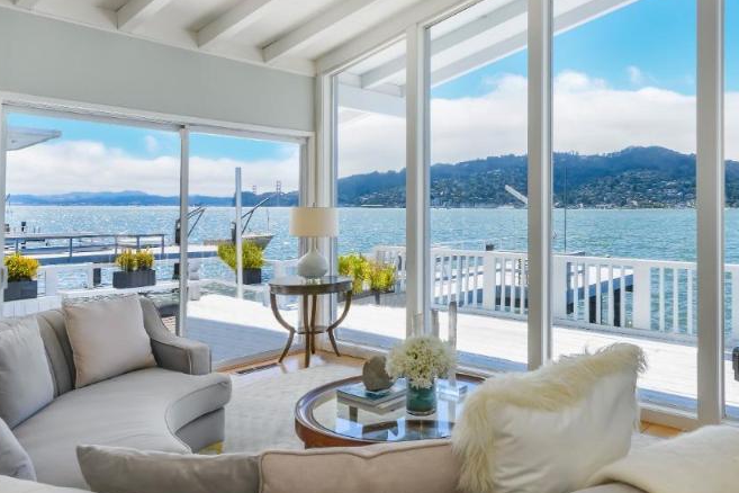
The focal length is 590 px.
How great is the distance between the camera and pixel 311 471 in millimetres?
1130

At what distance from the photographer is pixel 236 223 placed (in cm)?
497

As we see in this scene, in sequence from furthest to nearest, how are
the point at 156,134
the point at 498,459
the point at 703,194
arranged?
the point at 156,134
the point at 703,194
the point at 498,459

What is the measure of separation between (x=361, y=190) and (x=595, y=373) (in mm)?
4014

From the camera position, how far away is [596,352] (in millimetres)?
1353

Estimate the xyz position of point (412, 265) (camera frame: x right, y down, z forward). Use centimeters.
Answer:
(37, 14, 466)

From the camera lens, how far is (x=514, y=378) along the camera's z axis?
1254 millimetres

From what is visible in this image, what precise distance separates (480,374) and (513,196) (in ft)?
4.12

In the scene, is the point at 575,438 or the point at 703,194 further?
the point at 703,194

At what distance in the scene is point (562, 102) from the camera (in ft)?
12.2

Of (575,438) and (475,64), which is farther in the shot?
(475,64)

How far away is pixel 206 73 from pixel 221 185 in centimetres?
87

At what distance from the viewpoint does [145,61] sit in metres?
4.35

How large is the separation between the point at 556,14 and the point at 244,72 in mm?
2528

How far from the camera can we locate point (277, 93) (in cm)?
511

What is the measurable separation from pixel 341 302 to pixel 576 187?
2.48 metres

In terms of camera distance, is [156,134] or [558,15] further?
[156,134]

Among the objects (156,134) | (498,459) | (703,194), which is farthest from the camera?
(156,134)

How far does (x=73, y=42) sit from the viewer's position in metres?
4.03

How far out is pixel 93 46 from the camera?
411 centimetres

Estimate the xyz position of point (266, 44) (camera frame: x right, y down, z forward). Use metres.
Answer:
(-0.83, -1.70, 4.99)

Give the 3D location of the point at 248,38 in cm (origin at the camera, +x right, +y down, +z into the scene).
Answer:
(-94, -168, 482)

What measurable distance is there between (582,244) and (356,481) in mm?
3026
